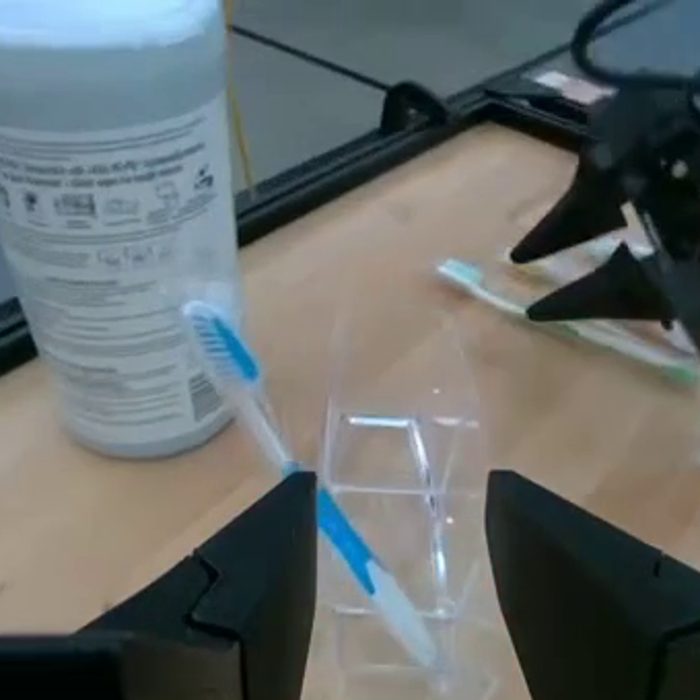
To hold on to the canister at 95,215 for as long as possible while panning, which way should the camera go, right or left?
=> left
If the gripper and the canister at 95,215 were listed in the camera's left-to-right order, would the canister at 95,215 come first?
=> yes
